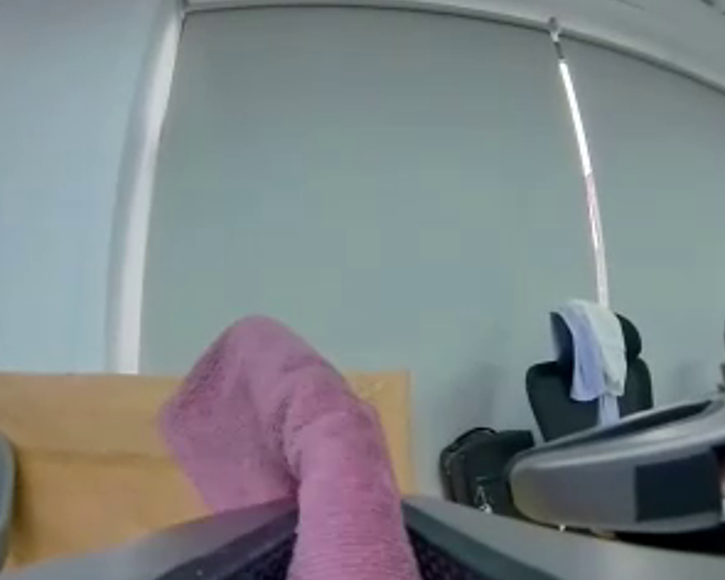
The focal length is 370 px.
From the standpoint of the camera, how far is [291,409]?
0.111 m

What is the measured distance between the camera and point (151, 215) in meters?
1.255

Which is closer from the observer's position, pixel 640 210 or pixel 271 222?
pixel 271 222

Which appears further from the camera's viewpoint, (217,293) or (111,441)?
(217,293)

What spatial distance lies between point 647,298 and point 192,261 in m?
1.903

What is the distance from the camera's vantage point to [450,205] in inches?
55.47

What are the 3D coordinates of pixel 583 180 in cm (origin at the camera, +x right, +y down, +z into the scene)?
(98.9, -49.5, 150.4)

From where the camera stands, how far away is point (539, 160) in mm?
1493

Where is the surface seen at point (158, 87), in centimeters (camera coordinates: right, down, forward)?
(-83.3, -85.3, 131.0)

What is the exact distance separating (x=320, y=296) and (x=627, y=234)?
139.3 centimetres

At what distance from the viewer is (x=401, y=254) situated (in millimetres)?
1353

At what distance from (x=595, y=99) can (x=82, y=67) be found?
2.328 metres

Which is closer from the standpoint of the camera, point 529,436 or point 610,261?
point 529,436

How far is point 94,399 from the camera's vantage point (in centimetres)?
88.3

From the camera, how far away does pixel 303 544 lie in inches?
2.80

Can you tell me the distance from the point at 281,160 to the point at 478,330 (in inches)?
38.62

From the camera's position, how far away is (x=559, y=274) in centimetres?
142.0

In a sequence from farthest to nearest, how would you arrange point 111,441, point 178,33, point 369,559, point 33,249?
point 178,33
point 33,249
point 111,441
point 369,559

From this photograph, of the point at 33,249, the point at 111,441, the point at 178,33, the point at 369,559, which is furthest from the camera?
the point at 178,33

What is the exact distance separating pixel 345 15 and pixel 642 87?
64.25 inches

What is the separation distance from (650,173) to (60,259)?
2524 mm

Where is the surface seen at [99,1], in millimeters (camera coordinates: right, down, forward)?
(-1170, -1339, 1217)

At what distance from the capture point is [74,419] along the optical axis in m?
0.862
